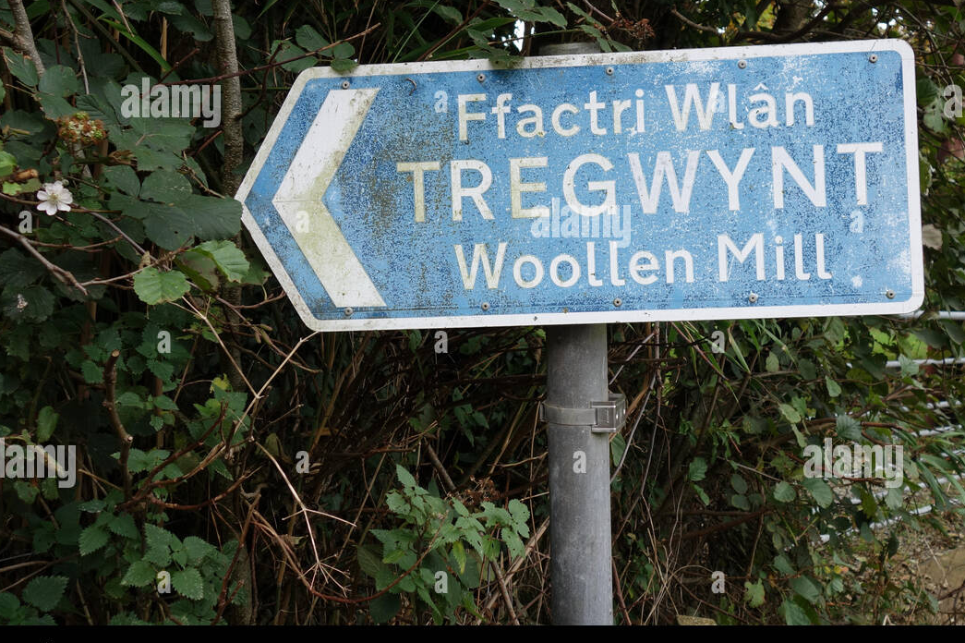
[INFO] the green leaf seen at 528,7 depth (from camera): 129 centimetres
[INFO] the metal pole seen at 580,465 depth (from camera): 109 centimetres
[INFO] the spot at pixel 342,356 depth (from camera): 171 centimetres
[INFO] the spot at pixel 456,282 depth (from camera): 109 centimetres
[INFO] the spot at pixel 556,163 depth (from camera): 109 centimetres
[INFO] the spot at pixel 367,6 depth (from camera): 171 centimetres
